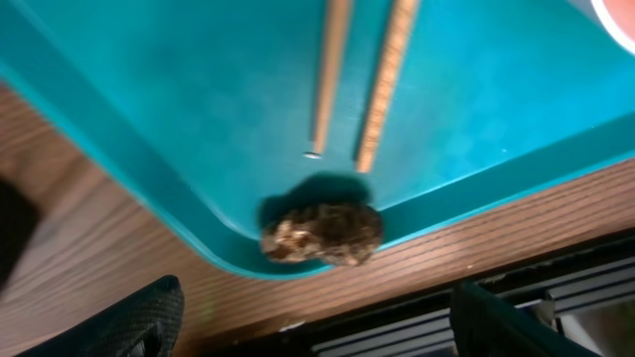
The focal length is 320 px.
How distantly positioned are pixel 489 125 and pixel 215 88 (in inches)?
4.89

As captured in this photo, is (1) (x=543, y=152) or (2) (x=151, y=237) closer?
(1) (x=543, y=152)

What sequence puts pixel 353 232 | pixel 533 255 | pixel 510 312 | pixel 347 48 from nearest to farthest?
pixel 510 312 → pixel 347 48 → pixel 353 232 → pixel 533 255

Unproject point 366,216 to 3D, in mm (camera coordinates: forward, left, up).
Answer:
(155, -23, -18)

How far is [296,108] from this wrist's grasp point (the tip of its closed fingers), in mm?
77

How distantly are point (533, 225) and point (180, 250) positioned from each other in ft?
0.714

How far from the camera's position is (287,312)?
0.241m

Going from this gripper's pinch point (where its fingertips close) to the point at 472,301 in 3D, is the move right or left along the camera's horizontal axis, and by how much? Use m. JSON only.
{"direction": "right", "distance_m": 0.041}

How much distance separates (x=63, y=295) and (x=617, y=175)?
13.50 inches

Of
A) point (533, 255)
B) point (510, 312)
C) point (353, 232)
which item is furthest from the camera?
point (533, 255)

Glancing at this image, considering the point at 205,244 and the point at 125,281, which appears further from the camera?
the point at 125,281

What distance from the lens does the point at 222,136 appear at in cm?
14.3

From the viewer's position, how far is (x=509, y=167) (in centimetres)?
16.5

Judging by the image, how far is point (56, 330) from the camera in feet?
0.758

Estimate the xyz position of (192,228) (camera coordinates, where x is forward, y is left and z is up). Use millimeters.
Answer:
(159, 62, -24)

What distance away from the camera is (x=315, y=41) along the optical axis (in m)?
0.121

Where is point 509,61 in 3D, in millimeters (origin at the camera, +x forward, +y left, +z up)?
(132, -79, 49)

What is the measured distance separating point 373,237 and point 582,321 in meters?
0.200

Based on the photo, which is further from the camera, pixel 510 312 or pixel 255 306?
pixel 255 306

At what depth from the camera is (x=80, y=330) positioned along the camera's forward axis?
0.061 meters

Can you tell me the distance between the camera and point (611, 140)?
157 millimetres

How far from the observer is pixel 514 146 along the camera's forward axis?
0.160m

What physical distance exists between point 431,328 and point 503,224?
0.098m

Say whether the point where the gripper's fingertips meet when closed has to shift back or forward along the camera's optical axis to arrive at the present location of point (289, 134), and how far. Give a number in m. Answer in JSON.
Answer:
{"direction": "forward", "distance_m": 0.050}

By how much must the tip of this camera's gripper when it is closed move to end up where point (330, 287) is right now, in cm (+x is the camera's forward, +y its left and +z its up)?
(12.9, -0.9, -4.1)

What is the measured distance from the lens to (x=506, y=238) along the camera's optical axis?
207 mm

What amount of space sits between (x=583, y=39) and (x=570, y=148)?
5.5 centimetres
